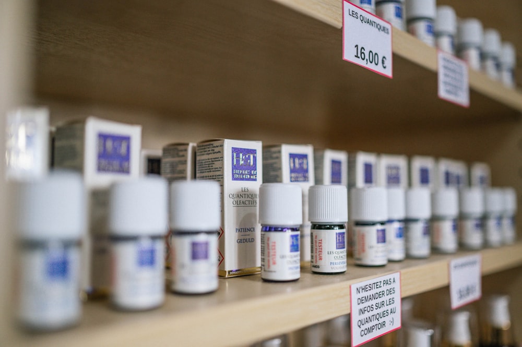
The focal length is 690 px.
direct distance pixel <270, 267>–the white bottle cap at <51, 207>: 125 millimeters.
distance from camera to the white cap with ridges at <195, 206>: 308 millimeters.
the small glass bottle at <50, 250> z distance from camera: 260 millimeters.
the white bottle cap at <51, 207> depth (from camera): 260 millimeters.
the product box with purple label at <235, 201> depth estimate: 374 millimeters.
